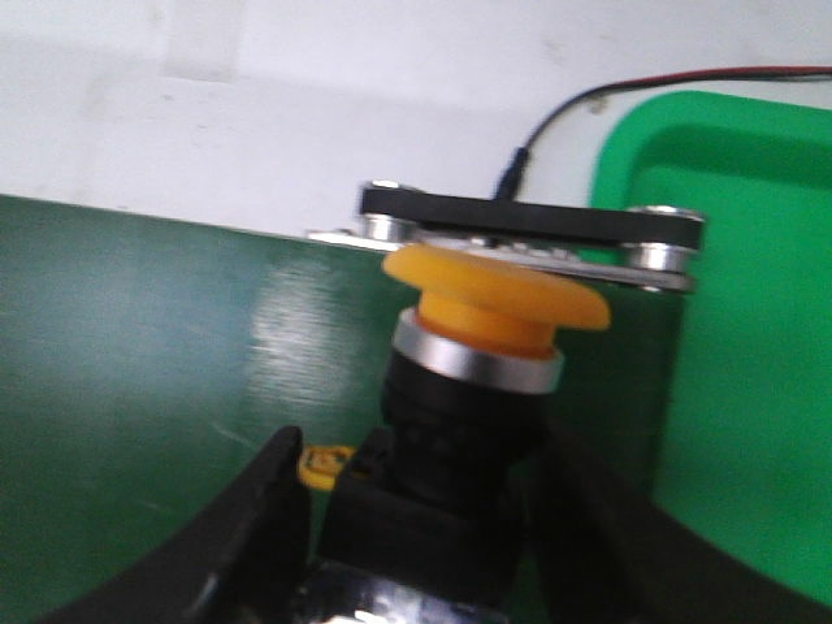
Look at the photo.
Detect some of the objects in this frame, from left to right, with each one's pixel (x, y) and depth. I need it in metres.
black metal bracket: [602, 228]; 0.216 m
green plastic tray: [746, 463]; 0.280 m

